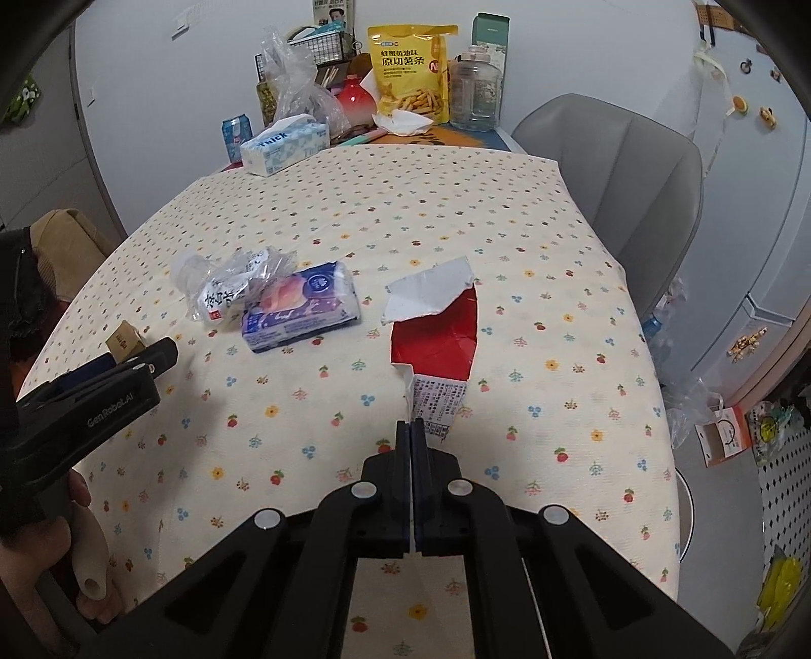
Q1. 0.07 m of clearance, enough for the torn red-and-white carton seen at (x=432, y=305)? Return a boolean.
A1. true

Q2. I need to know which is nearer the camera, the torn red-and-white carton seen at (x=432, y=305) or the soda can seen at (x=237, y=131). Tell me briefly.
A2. The torn red-and-white carton is nearer the lens.

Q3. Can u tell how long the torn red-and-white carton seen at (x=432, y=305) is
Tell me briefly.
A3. Best guess, 0.08 m.

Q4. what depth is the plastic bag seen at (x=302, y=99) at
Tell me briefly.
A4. The camera is 0.47 m from the plastic bag seen at (x=302, y=99).

